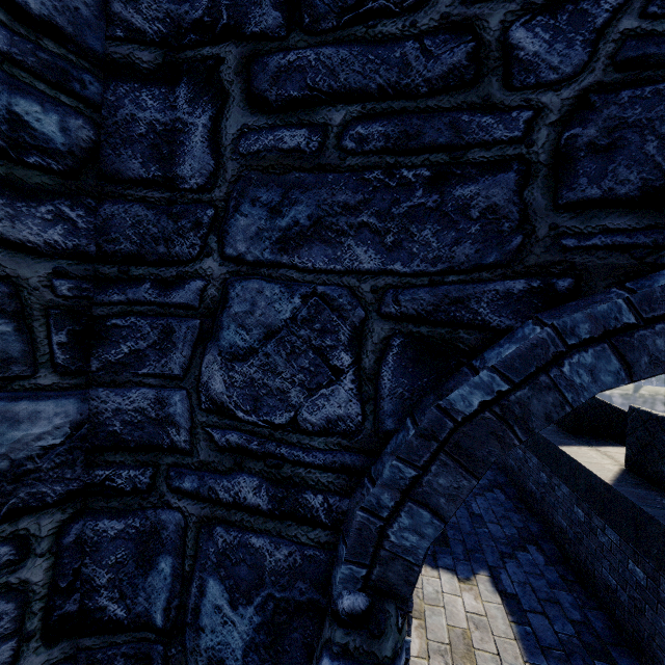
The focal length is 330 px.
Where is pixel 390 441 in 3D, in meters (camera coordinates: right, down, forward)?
(0.24, 0.45, 1.37)

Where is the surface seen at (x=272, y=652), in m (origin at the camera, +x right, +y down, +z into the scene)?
(-0.27, 1.43, 1.49)

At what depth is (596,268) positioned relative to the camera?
122 cm

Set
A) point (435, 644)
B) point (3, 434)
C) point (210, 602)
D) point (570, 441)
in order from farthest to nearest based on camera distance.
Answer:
1. point (570, 441)
2. point (435, 644)
3. point (210, 602)
4. point (3, 434)

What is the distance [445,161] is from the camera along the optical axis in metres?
1.33

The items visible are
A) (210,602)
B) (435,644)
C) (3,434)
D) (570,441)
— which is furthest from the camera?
(570,441)

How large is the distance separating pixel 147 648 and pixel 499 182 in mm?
2645

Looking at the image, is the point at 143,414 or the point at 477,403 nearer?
the point at 477,403

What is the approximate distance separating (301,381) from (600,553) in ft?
19.0

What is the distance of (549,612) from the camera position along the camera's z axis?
4.42 metres

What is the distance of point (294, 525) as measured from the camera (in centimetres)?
146

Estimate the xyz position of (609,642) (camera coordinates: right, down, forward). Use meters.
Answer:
(3.36, 3.76, 4.04)

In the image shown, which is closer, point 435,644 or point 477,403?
point 477,403

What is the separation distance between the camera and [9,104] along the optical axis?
127cm

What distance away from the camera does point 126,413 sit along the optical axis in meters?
1.57

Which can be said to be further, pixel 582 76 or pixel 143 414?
pixel 143 414

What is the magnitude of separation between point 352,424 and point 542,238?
1042 mm

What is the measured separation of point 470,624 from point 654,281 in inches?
194

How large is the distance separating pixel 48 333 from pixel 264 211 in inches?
41.4

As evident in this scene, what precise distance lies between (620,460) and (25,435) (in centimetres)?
746

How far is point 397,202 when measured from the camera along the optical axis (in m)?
1.37

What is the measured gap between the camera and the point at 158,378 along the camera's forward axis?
1594mm

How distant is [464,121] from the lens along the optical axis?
4.32 ft
